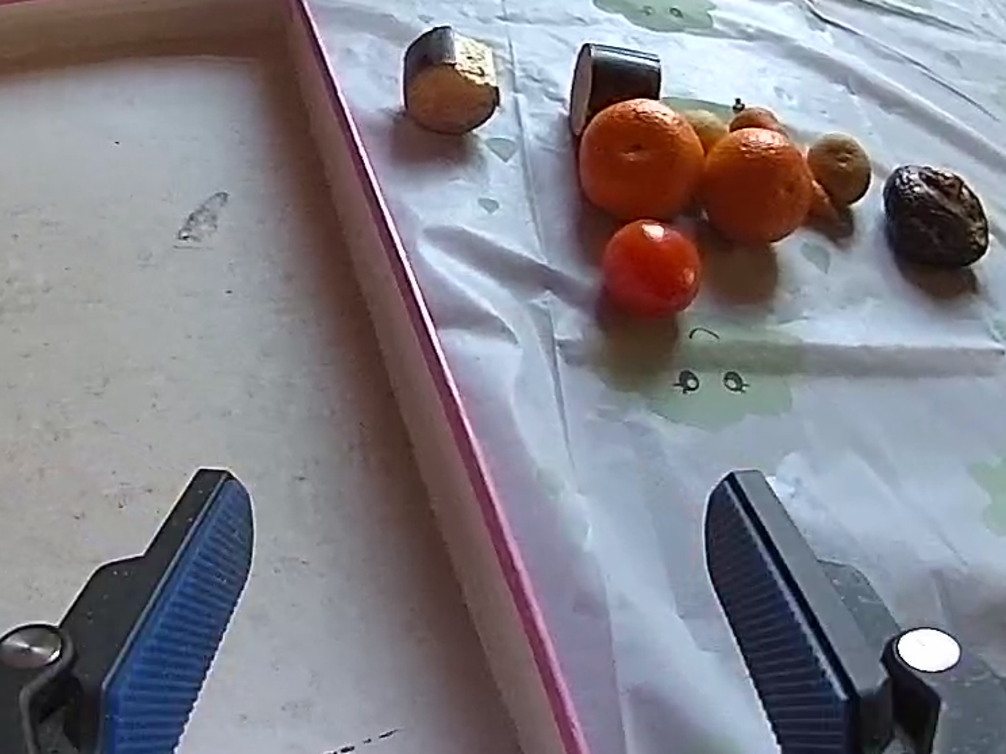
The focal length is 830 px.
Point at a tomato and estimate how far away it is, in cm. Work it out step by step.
Pixel: (648, 269)
Edges: (602, 268), (701, 268)
Apparent size = 701 - 602 = 99 px
Actual size ≈ 2.9 cm
Depth = focal length × actual size / apparent size = 830 × 2.9 / 99 = 24.3 cm
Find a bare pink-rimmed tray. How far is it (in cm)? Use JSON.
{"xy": [62, 245], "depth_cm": 22.5}
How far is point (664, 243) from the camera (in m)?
0.239
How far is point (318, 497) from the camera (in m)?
0.186
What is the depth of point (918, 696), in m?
0.064
